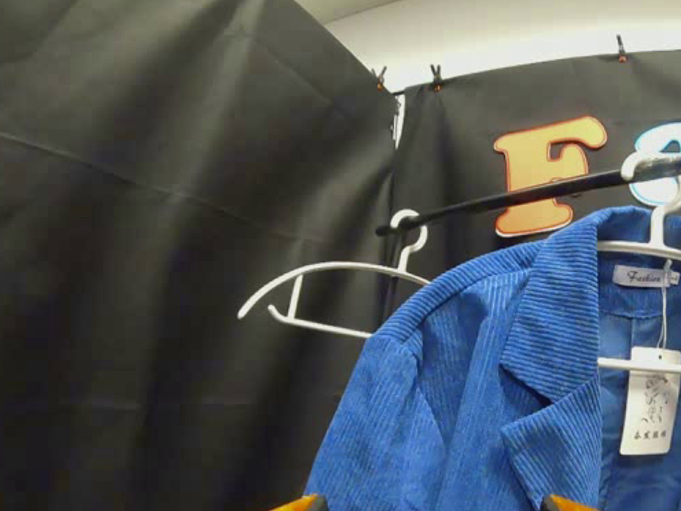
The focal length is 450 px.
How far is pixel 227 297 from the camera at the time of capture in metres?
0.819

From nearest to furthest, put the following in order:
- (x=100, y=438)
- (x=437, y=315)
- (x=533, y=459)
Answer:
1. (x=533, y=459)
2. (x=437, y=315)
3. (x=100, y=438)

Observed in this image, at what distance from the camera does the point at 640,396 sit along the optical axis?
23.4 cm

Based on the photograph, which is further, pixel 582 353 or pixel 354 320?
pixel 354 320

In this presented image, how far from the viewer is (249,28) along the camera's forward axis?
830 millimetres

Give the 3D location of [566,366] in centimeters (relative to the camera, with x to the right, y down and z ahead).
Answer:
(14.3, 8.1, 24.7)

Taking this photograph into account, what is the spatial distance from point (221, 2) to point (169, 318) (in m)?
0.713

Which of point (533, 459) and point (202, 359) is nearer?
point (533, 459)

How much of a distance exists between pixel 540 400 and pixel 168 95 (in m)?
0.774

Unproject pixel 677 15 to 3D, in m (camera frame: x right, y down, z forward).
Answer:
(1.261, -1.185, 1.140)

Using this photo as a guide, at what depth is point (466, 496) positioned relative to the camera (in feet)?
0.786

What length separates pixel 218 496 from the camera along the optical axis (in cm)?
73.5

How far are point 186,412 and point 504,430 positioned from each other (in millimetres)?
644

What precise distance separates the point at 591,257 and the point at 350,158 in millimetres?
925

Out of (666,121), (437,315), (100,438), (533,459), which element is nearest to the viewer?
(533,459)

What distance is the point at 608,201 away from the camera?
755 millimetres

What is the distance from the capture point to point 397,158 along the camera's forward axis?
124.6 centimetres

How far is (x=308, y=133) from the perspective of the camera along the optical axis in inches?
39.40

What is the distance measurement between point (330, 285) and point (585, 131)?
0.716m

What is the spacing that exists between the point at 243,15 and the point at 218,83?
20.3 cm

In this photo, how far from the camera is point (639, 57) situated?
81.0cm

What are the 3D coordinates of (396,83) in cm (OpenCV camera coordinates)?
(15.7, -65.7, 136.5)
